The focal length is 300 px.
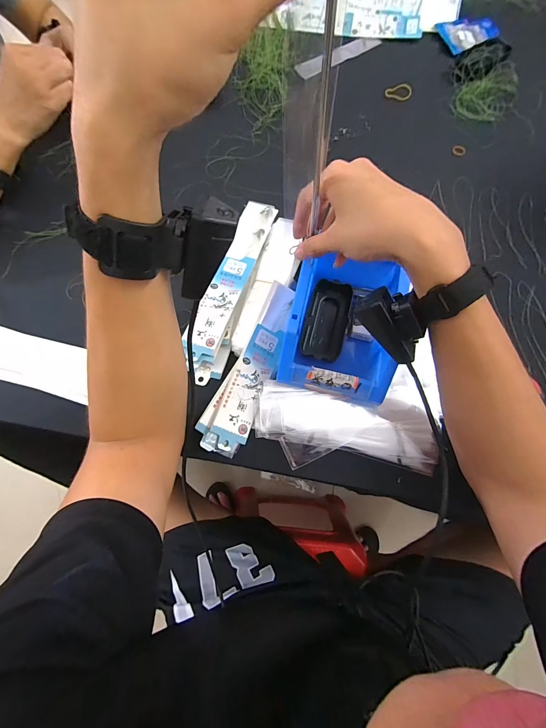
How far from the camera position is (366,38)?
671 mm

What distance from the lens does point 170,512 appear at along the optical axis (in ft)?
1.70

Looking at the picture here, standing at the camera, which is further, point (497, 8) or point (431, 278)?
point (497, 8)

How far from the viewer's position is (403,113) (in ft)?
1.91

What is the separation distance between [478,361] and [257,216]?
0.35m

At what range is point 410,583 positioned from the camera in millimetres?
496

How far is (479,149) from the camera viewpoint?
0.55 m

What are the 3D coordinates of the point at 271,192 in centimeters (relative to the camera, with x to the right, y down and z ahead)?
(-0.2, -28.7, 50.7)

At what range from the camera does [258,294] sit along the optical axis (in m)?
0.42

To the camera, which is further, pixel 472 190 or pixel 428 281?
pixel 472 190

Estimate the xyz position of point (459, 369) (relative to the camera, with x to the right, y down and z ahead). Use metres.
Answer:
(0.163, 0.005, 0.265)

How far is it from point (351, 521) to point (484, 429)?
3.278 ft

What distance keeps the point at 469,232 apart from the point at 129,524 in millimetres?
596

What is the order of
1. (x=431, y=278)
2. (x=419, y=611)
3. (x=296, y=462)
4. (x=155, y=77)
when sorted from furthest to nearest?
1. (x=419, y=611)
2. (x=296, y=462)
3. (x=431, y=278)
4. (x=155, y=77)

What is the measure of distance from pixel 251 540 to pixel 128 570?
404mm

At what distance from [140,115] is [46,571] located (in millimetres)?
254

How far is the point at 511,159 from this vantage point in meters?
0.54

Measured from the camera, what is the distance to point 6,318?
437mm

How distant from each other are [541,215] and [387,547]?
0.98 meters

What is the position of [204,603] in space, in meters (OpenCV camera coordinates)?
(-0.104, 0.365, 0.462)

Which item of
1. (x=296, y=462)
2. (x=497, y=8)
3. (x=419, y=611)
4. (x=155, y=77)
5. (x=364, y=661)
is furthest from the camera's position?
(x=497, y=8)

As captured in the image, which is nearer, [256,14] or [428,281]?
[256,14]

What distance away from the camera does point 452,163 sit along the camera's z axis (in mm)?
540
